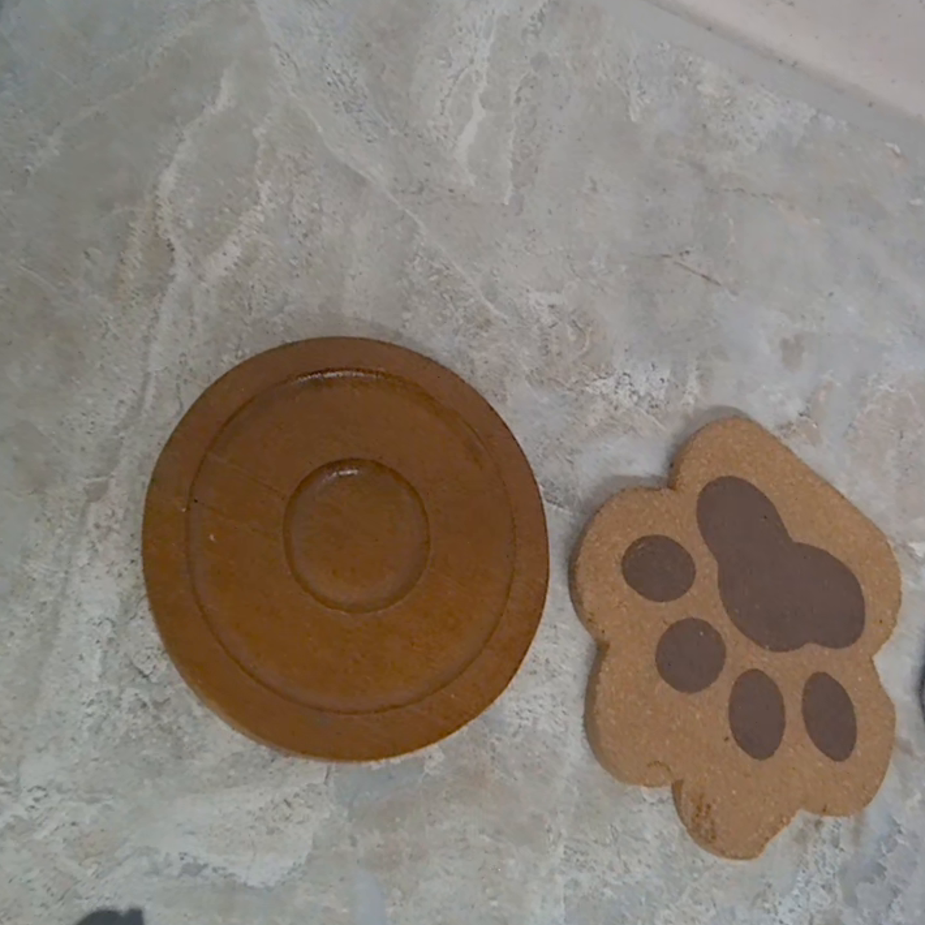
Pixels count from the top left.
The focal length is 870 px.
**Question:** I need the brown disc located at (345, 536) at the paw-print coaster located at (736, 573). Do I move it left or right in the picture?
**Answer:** Right.

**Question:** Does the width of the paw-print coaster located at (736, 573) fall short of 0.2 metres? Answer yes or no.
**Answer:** Yes.

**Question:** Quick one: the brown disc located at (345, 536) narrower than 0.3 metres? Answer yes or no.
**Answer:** Yes.

